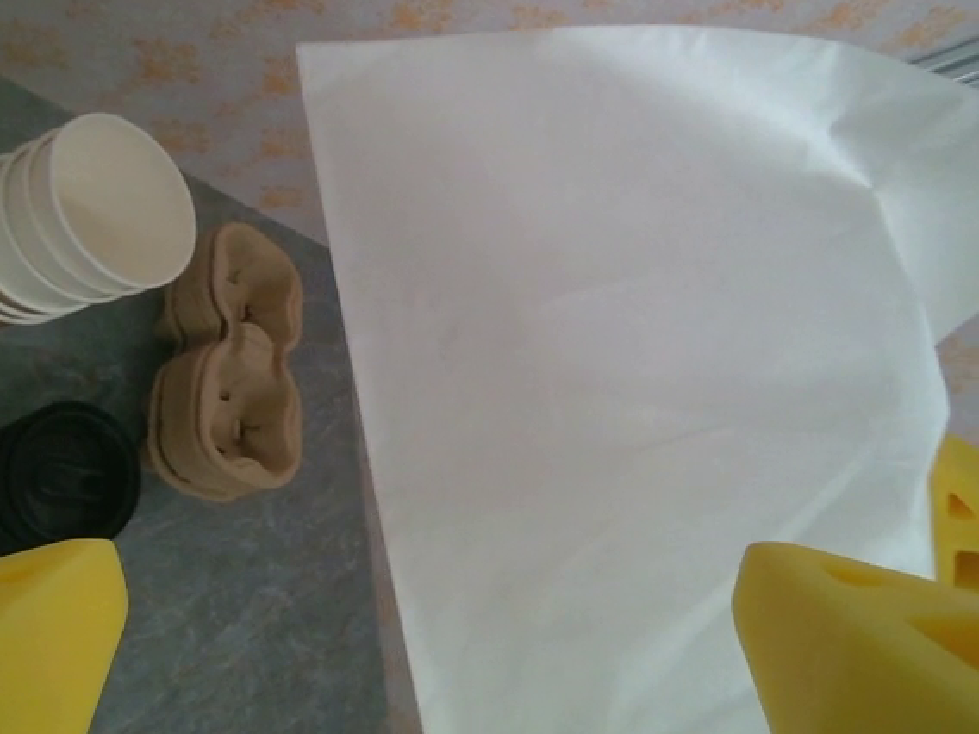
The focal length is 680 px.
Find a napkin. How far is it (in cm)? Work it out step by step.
Pixel: (617, 374)
Opposite edges: (355, 379), (943, 379)
Apparent span = 943 - 355 = 588 px
Physical span ≈ 13.5 cm
Distance from the camera = focal length × physical span / apparent span = 680 × 13.5 / 588 = 15.6 cm
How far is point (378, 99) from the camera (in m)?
0.168
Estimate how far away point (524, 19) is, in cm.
53.5
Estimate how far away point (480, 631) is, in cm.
13.7
